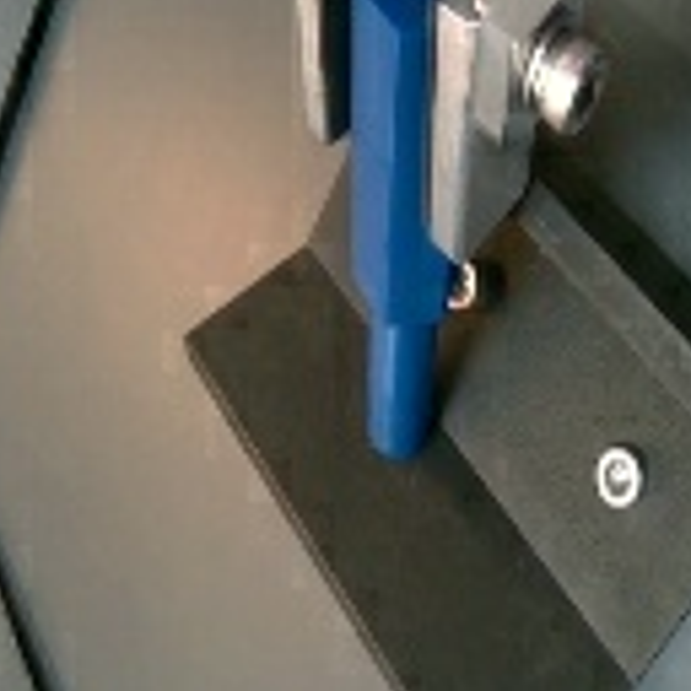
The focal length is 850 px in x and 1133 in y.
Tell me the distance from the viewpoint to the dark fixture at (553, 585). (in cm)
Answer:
That's 19.1 centimeters.
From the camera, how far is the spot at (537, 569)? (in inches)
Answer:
It's about 7.6 inches away.
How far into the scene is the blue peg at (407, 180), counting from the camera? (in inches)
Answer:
5.6 inches, roughly.
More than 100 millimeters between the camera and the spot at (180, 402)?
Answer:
Yes.
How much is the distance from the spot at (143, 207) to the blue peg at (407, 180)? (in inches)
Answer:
My estimate is 6.6 inches.
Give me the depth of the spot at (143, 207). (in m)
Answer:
About 0.290 meters from the camera.
